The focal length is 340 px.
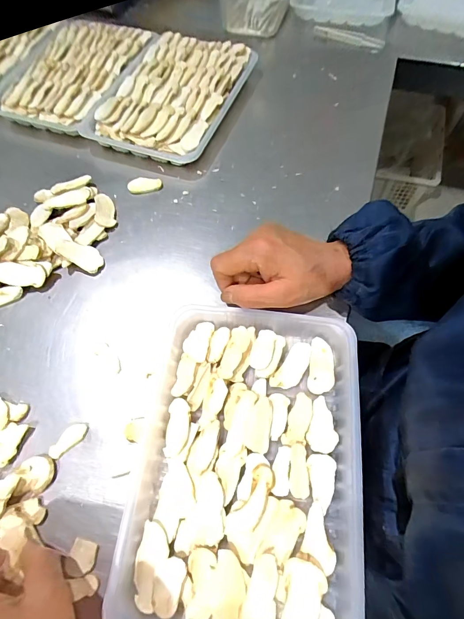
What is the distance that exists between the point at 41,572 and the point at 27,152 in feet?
1.535

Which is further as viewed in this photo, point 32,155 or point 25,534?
point 32,155

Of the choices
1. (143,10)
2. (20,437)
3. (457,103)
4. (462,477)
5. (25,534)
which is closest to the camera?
(462,477)

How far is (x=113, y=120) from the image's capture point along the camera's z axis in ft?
1.370

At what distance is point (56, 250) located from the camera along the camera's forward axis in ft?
1.136

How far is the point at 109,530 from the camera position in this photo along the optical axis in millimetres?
255

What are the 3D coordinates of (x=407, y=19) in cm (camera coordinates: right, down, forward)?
(26.9, -44.4, 52.3)

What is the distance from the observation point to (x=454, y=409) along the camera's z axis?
0.602 feet

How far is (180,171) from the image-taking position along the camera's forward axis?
40.7cm

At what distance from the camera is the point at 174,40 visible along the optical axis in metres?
0.474

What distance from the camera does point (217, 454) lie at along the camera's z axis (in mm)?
265

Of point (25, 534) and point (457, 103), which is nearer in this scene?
point (25, 534)

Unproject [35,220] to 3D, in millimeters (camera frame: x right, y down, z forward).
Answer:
(-214, -96, 371)

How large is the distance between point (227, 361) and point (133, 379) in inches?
3.40

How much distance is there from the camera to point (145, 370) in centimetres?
30.2

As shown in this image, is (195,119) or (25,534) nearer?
(25,534)

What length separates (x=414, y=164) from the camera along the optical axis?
106.0 centimetres

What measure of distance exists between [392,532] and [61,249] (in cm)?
40.3

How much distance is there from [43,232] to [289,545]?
359mm

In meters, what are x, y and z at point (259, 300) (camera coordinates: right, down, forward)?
(0.024, -0.008, 0.290)

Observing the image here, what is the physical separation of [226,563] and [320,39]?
2.214 feet

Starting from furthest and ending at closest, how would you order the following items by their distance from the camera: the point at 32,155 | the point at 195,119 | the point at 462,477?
the point at 32,155 → the point at 195,119 → the point at 462,477

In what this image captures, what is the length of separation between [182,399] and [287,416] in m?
0.087
